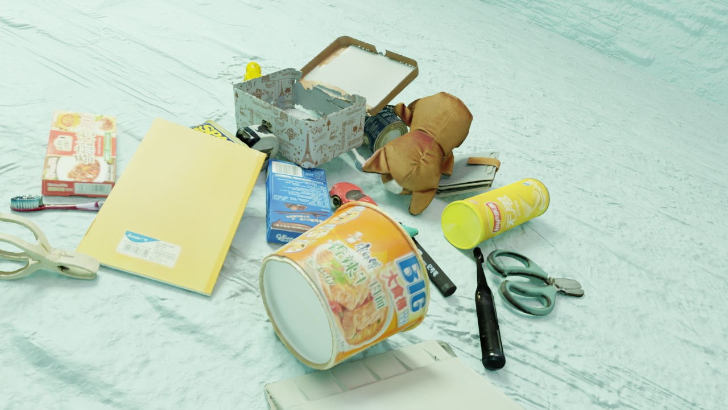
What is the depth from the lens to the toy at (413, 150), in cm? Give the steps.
Edges: (466, 106), (409, 211)
Physical size parallel to the image plane ≈ 18.9 cm
Size in pixels = √((466 - 409)² + (211 - 106)²) = 119 px
Focal length ≈ 520 px
Depth = focal length × physical size / size in pixels = 520 × 18.9 / 119 = 82.6 cm
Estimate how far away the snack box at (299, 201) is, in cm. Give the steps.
Edges: (282, 160), (282, 244)
Physical size parallel to the image plane ≈ 11.3 cm
Size in pixels = 244 - 160 = 84 px
Depth = focal length × physical size / size in pixels = 520 × 11.3 / 84 = 70.0 cm
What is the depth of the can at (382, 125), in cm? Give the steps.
Edges: (362, 144), (402, 120)
Physical size parallel to the image plane ≈ 8.2 cm
Size in pixels = √((402 - 362)² + (144 - 120)²) = 47 px
Depth = focal length × physical size / size in pixels = 520 × 8.2 / 47 = 90.7 cm
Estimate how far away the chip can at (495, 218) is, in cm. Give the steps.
Edges: (442, 231), (549, 197)
Physical size parallel to the image plane ≈ 17.6 cm
Size in pixels = √((549 - 442)² + (231 - 197)²) = 112 px
Depth = focal length × physical size / size in pixels = 520 × 17.6 / 112 = 81.7 cm
